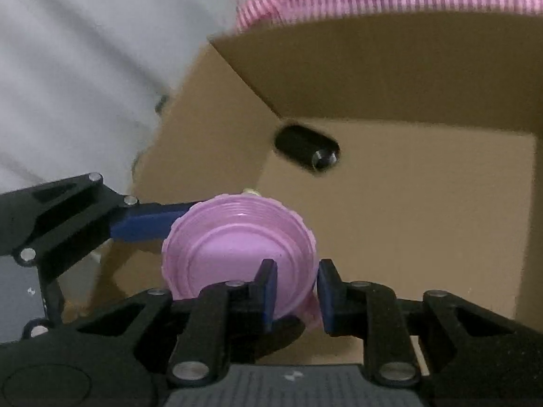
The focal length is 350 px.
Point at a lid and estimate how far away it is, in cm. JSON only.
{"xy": [238, 246], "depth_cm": 15.3}
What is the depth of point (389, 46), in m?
0.208
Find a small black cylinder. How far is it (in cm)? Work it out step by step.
Pixel: (308, 148)
Opposite edges: (297, 165), (315, 130)
Size in pixels = sqrt((315 - 297)^2 + (165 - 130)^2) = 39 px
Real size: about 3.5 cm
Distance from the camera = focal length * real size / size in pixels = 350 * 3.5 / 39 = 31.4 cm
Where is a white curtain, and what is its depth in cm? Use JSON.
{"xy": [31, 40], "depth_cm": 77.3}
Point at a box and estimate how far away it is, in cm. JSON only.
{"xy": [430, 77], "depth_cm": 21.9}
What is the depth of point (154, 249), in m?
0.225
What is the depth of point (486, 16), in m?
0.157
